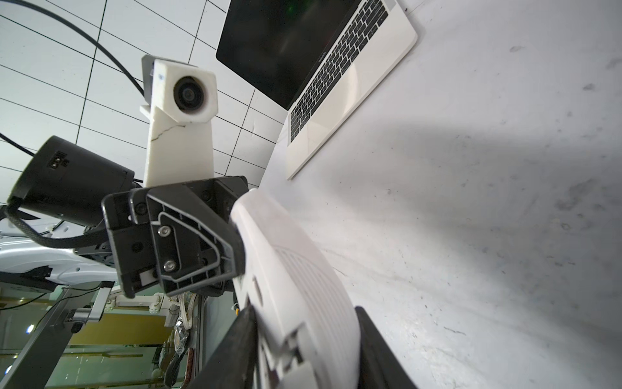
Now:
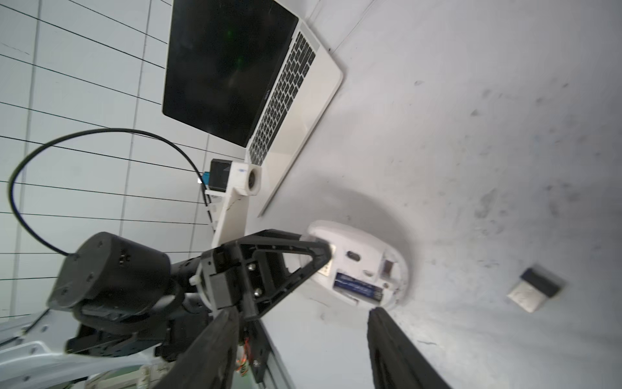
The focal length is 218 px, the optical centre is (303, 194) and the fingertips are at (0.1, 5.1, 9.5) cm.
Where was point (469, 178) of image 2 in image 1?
[559, 163]
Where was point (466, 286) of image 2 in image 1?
[522, 281]
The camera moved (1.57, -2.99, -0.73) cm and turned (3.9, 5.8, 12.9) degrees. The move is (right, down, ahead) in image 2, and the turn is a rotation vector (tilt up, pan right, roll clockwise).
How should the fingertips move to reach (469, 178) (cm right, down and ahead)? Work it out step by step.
In image 1: (559, 163)
Lens distortion: small
With the camera's turn undone = (559, 163) rotated by (-3.9, -5.8, -12.9) degrees = (499, 133)
Shift in y = 133 − 178 = -45 px
Pixels from centre = 133 − 194 = -61 px
Depth = (focal length × move down − pixels from centre × move ahead) ÷ shift = (218 × (-2.99) − (-61) × (-0.73)) ÷ (-45) = (-651.82 − 44.53) ÷ (-45) = -696.35 ÷ (-45) = 15.5 cm
Right of the camera = (x − centre x) × depth ÷ focal length = (469 − 303) × 15.5 ÷ 218 = 11.8 cm
Down from the camera = (y − centre y) × depth ÷ focal length = (178 − 194) × 15.5 ÷ 218 = -1.1 cm
Offset = (right, down, depth) − fingertips = (11.8, -1.1, 15.5) − (0.1, 5.1, 9.5) = (11.7, -6.2, 6.0) cm
Would closing now pinch that exact spot? no
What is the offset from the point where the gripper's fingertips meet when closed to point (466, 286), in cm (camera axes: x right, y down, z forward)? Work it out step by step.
In image 1: (522, 281)
Lens distortion: small
With the camera's turn undone = (522, 281) rotated by (-3.9, -5.8, -12.9) degrees = (499, 244)
Shift in y = 244 − 286 = -42 px
Pixels from centre = 244 − 194 = 50 px
Depth = (focal length × move down − pixels from centre × move ahead) ÷ shift = (218 × (-2.99) − 50 × (-0.73)) ÷ (-42) = (-651.82 − (-36.5)) ÷ (-42) = -615.32 ÷ (-42) = 14.7 cm
Right of the camera ≈ 11.1 cm
Down from the camera ≈ 5.8 cm
Offset = (right, down, depth) − fingertips = (11.1, 5.8, 14.7) − (0.1, 5.1, 9.5) = (11.0, 0.7, 5.2) cm
Would closing now pinch that exact spot? no
